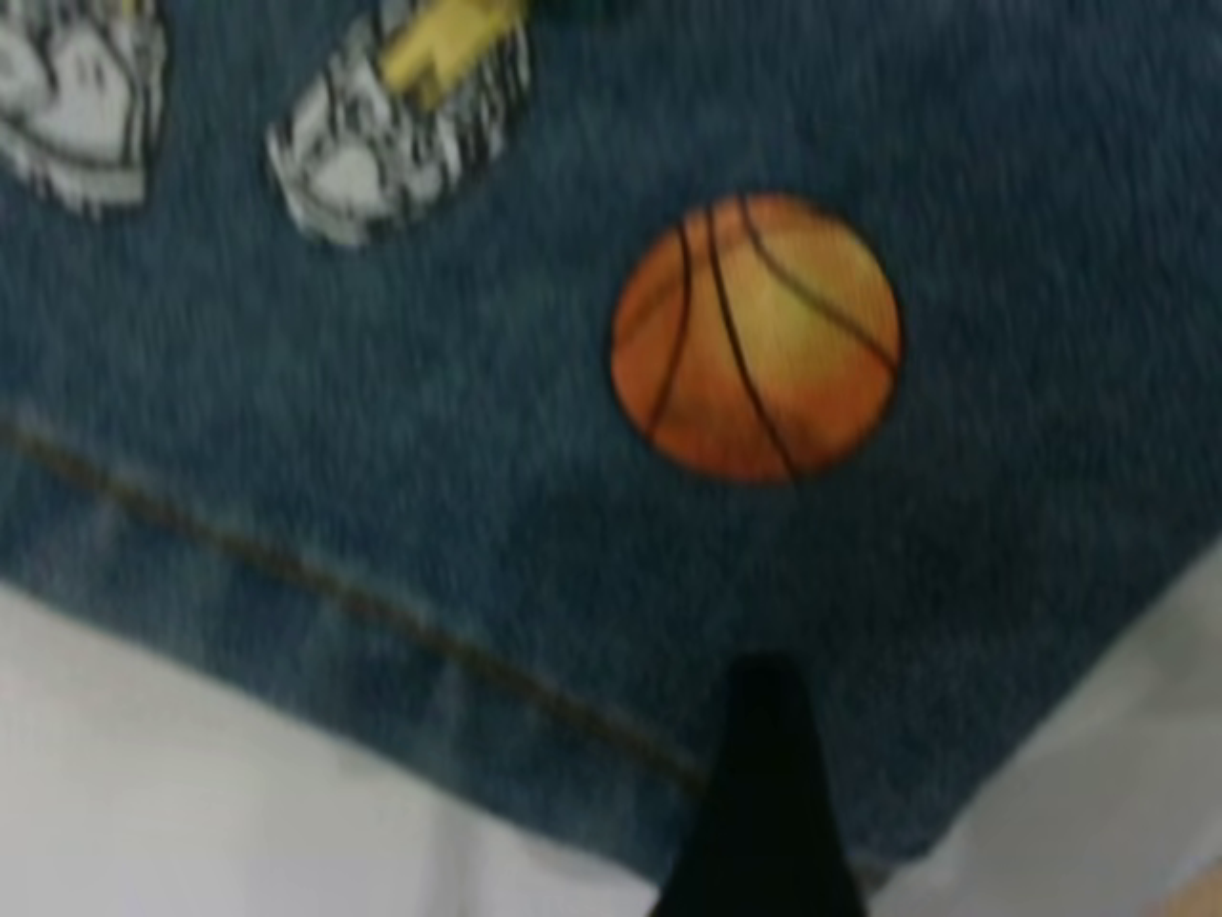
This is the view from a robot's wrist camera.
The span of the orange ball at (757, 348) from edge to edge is 2.5 cm.
